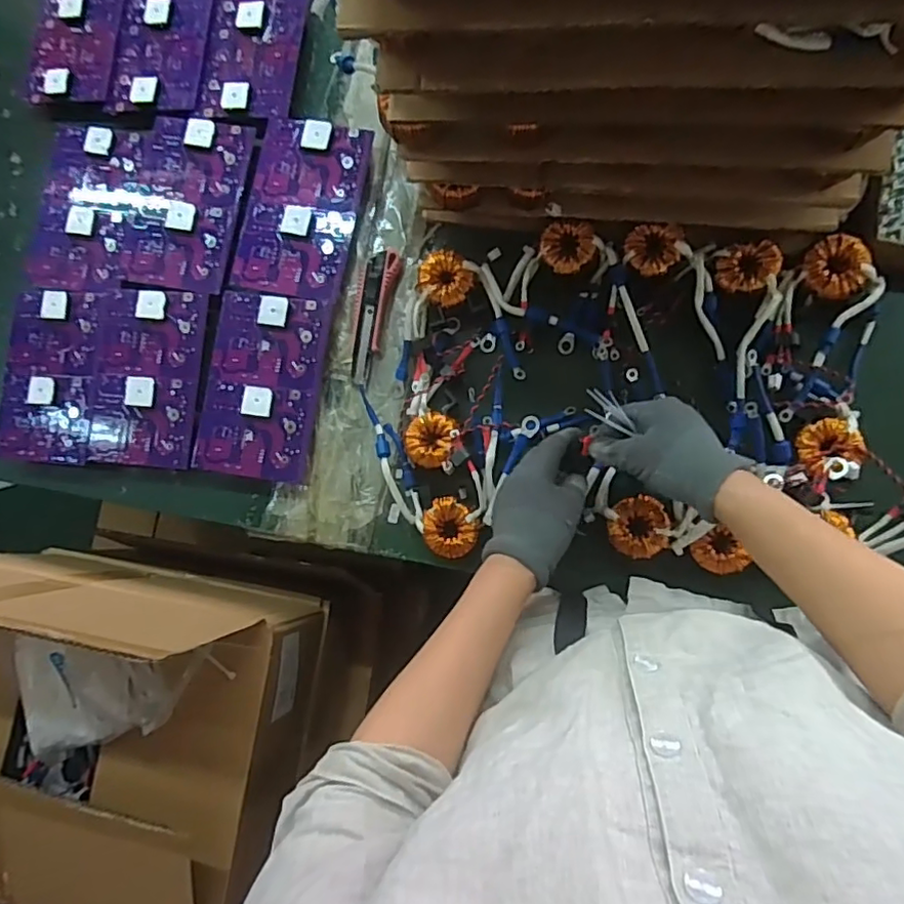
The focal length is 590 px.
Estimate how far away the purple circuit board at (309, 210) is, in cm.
65.3
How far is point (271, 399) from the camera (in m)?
0.633
